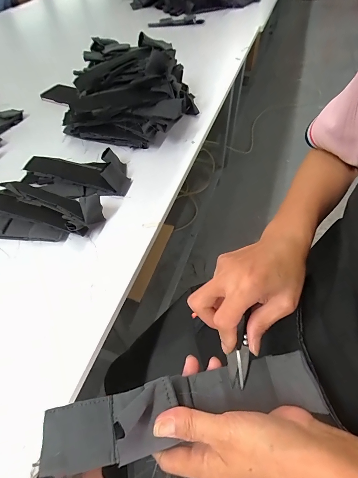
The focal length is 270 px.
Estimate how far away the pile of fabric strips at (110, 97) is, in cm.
56.9
